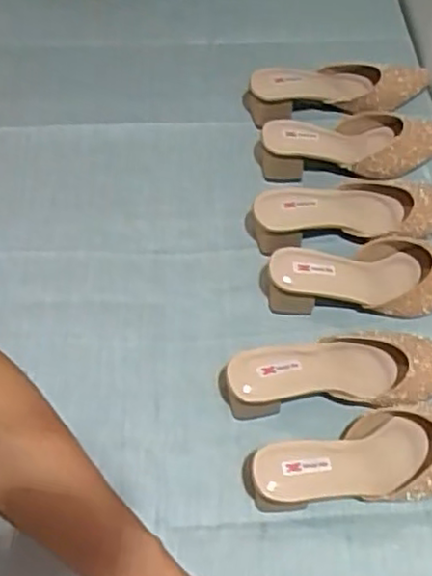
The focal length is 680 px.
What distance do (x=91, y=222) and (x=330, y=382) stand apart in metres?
0.36

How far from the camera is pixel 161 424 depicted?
702 millimetres

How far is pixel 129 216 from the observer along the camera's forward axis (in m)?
0.86

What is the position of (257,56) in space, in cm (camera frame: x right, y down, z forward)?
(6.5, -35.6, 103.2)

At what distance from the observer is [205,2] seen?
1061mm

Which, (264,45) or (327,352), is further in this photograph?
(264,45)

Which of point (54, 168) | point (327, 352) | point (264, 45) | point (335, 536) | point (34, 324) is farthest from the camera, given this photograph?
point (264, 45)

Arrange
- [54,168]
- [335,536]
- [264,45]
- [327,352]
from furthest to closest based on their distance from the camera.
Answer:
[264,45], [54,168], [327,352], [335,536]

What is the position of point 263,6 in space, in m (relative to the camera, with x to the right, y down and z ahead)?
(0.076, -0.449, 1.065)

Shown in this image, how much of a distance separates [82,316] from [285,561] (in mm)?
334

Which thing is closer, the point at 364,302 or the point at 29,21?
the point at 364,302

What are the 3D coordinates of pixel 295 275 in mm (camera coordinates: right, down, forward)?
(84, -13, 720)

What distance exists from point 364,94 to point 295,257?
32.9cm

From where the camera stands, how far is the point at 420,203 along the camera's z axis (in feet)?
2.68

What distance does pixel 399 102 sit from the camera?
95.1 cm

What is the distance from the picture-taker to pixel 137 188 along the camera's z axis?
87.9cm

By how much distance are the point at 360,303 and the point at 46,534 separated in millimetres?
409

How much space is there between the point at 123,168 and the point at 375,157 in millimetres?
327

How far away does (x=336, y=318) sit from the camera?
773mm

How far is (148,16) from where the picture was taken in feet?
3.42

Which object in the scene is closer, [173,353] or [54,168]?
[173,353]

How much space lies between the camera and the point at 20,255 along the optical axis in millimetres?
824

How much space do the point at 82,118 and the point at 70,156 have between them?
57 mm
